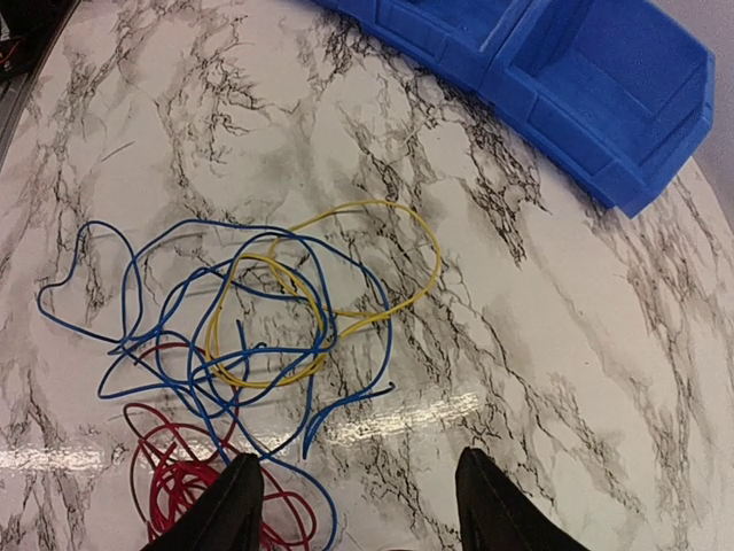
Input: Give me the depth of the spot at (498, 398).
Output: Estimated at 20.7cm.
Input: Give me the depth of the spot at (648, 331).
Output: Estimated at 23.6cm.
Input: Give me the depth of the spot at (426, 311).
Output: Estimated at 22.3cm.
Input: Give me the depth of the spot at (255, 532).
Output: Estimated at 8.2cm.
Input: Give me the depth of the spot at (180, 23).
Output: Estimated at 31.6cm.
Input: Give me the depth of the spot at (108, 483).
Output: Estimated at 16.2cm.
